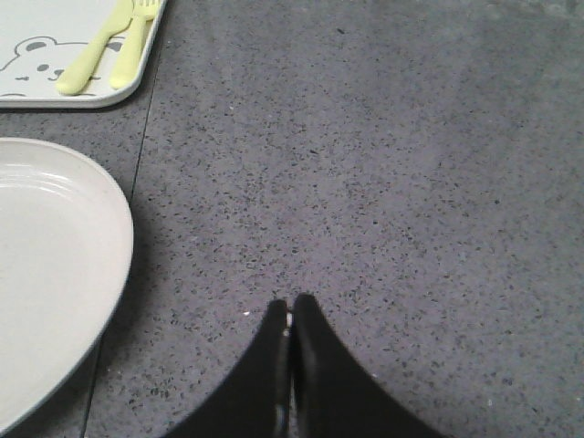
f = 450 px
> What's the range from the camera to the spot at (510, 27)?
44.8 centimeters
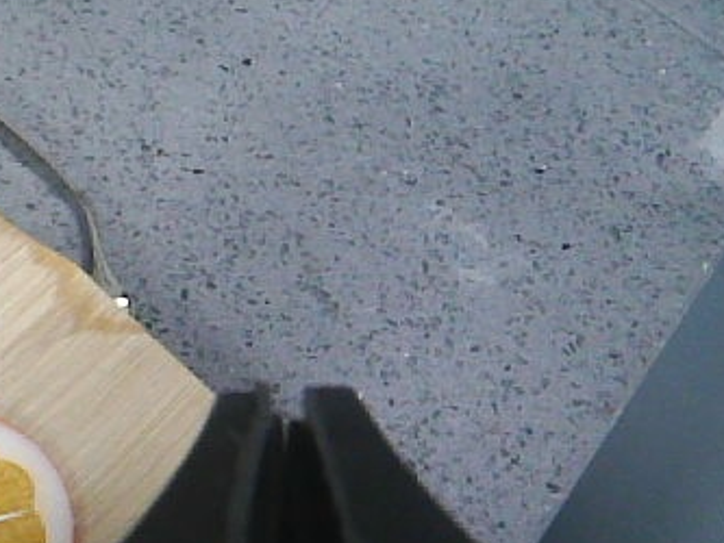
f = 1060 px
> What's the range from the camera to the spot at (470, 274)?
31.1 centimeters
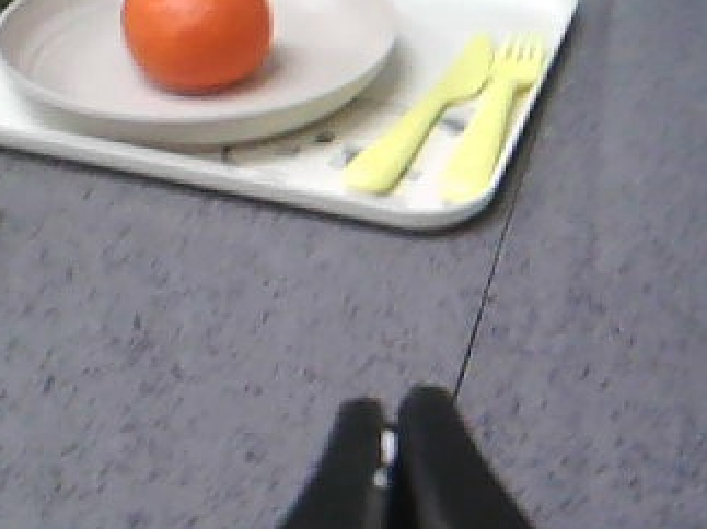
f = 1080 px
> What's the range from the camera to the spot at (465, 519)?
8.7 centimeters
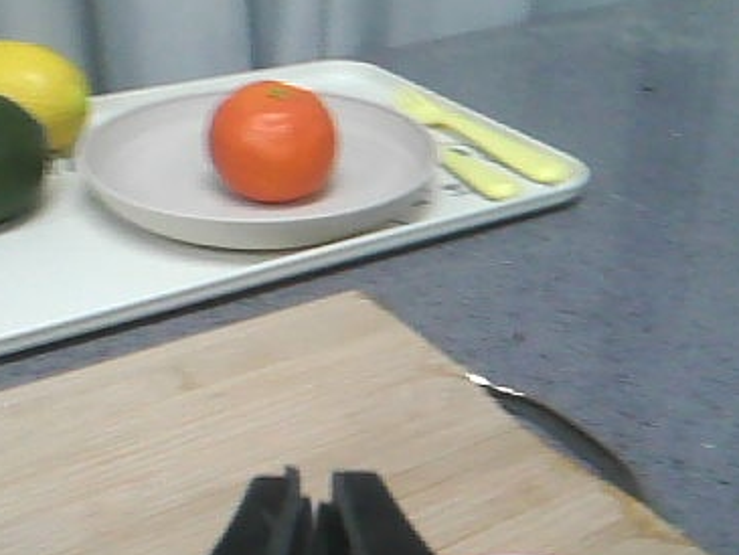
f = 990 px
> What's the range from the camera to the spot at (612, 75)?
78.3 centimeters
